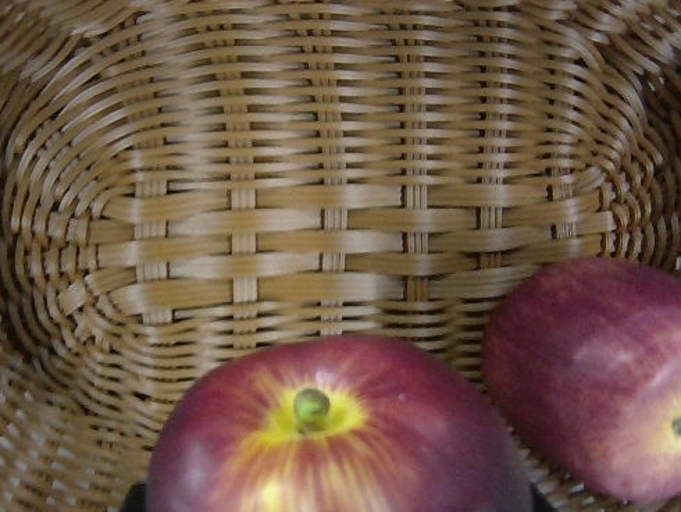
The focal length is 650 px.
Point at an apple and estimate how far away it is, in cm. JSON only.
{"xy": [331, 469], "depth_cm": 11.8}
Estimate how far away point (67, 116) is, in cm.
22.3
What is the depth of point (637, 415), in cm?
20.3
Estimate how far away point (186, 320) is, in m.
0.241
